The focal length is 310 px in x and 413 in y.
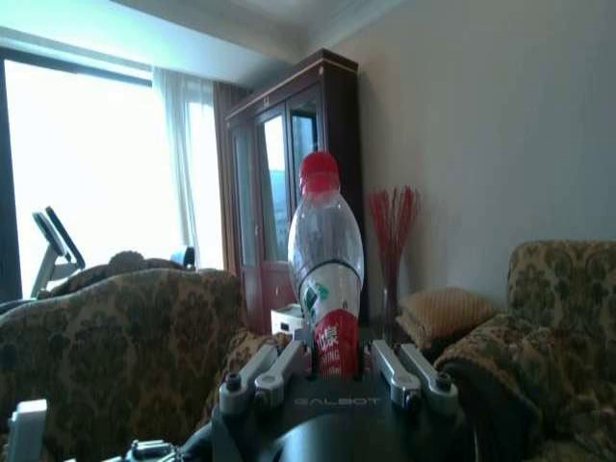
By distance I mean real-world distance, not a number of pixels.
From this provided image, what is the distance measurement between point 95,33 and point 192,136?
1063 millimetres

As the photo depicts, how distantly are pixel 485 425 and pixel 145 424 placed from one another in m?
1.31

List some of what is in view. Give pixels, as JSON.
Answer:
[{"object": "bottle", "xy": [325, 260]}]

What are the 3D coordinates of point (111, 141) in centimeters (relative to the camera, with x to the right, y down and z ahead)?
(-195.2, -66.7, 300.1)

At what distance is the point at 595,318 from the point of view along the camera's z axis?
53.75 inches

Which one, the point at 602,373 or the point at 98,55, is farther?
the point at 98,55

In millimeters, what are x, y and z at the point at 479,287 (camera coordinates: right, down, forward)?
(1086, 260, 2021)

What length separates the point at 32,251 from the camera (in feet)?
8.63

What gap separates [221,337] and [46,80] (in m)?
2.63

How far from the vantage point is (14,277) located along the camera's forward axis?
255.1cm

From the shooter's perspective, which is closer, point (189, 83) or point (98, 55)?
point (98, 55)

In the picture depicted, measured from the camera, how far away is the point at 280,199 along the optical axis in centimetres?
287.7

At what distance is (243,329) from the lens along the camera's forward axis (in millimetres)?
1485

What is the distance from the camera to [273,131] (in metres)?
2.91

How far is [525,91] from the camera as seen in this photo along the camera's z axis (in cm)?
180.1

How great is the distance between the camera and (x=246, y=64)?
3086 millimetres

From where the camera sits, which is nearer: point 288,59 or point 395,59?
point 395,59

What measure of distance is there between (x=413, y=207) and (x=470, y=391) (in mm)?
1254
